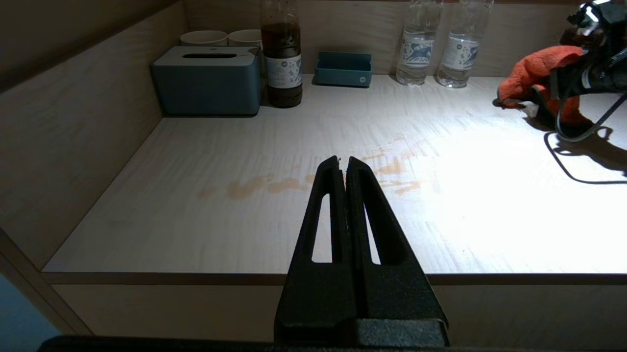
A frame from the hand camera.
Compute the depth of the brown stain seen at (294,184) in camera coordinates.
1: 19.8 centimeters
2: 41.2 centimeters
2
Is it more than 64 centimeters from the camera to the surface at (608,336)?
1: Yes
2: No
2
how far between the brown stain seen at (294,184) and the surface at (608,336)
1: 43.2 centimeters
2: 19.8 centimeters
1
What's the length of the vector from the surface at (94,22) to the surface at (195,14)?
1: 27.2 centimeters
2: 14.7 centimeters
1
